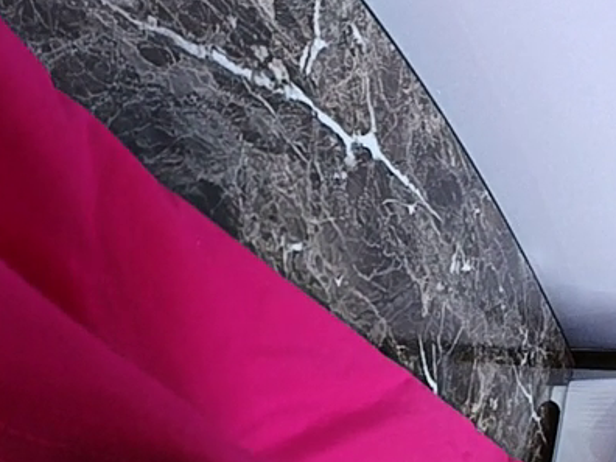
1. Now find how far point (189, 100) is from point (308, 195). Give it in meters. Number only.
0.081
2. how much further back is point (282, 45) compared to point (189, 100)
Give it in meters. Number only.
0.048
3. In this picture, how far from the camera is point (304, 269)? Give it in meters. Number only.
0.252
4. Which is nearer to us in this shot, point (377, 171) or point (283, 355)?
point (283, 355)
